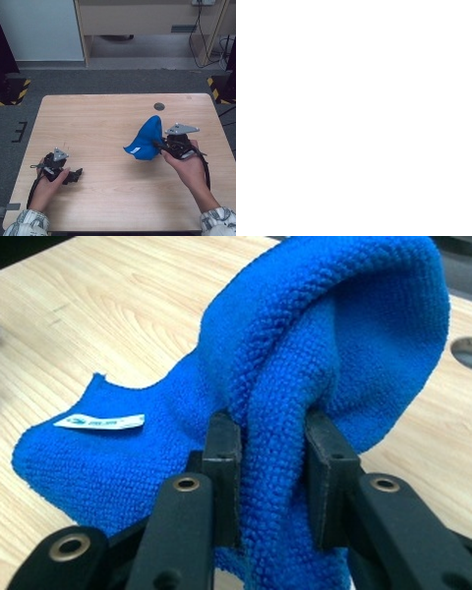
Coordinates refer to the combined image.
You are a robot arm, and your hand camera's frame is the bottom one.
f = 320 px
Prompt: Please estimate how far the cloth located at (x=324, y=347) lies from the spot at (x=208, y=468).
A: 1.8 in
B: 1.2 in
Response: A: 1.8 in

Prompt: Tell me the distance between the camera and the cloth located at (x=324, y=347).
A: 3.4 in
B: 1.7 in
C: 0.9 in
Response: A: 3.4 in

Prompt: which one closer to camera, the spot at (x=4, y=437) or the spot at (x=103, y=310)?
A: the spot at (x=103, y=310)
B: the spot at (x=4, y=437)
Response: B: the spot at (x=4, y=437)

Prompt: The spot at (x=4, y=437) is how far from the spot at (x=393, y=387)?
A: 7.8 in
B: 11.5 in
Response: B: 11.5 in

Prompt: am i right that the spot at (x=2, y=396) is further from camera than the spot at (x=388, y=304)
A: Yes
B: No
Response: A: Yes

